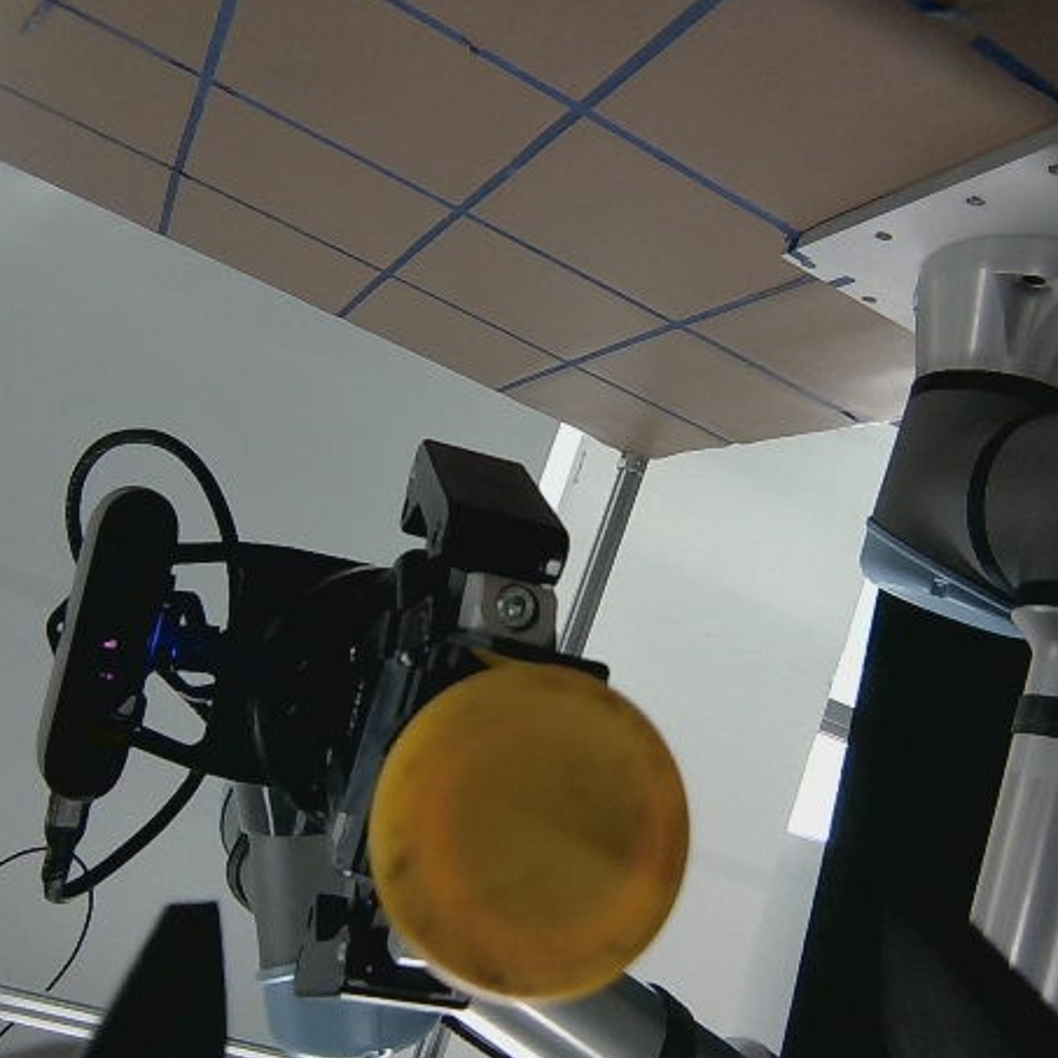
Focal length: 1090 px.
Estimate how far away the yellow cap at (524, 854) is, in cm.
13.5
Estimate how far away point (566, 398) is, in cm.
139.7
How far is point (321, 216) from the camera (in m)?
1.097
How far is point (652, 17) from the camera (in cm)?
62.6
